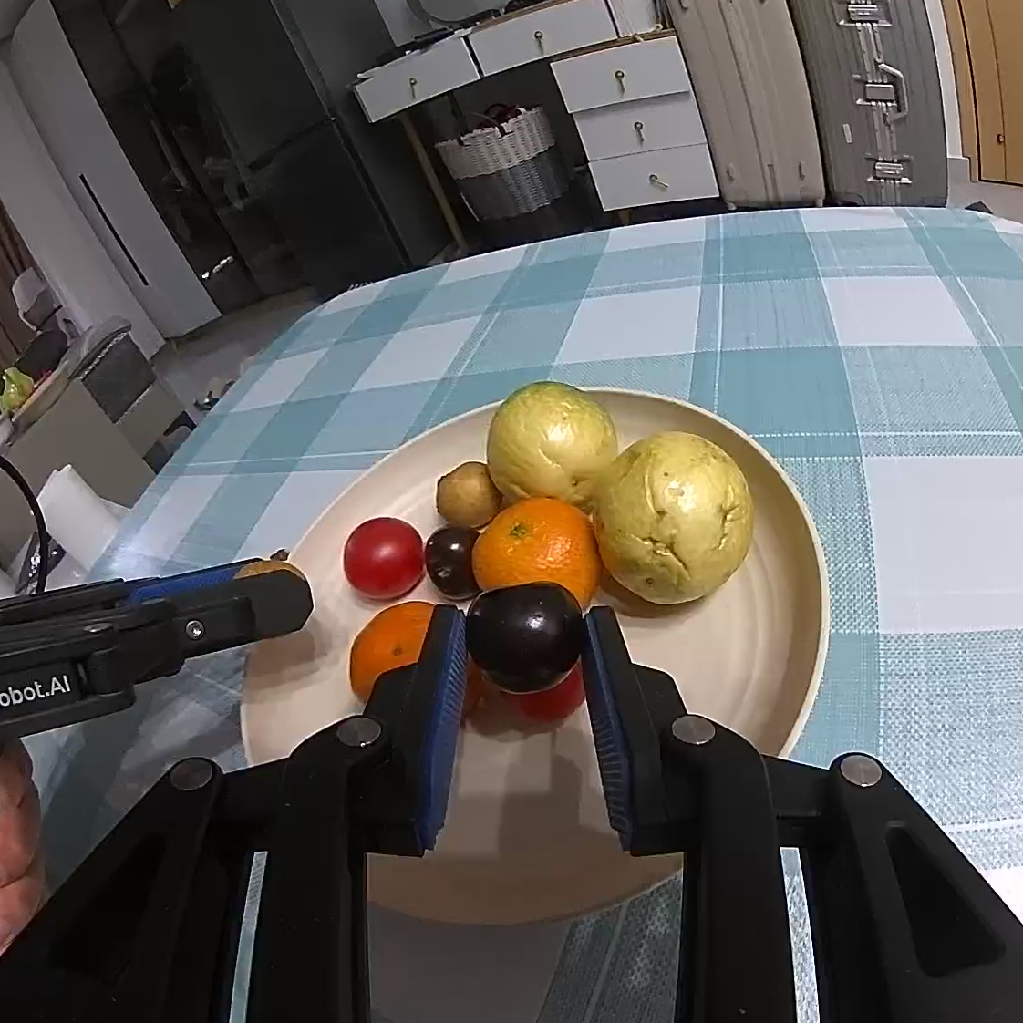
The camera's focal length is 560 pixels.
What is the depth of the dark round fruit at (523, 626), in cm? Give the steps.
True size ≈ 2.3 cm
Edges: (517, 586), (535, 690)
Apparent size = sqrt((535 - 517)^2 + (690 - 586)^2) = 106 px
Depth = focal length * true size / apparent size = 560 * 2.3 / 106 = 12.2 cm
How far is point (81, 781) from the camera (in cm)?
19.4
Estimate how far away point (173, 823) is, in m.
0.053
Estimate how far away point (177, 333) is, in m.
2.610
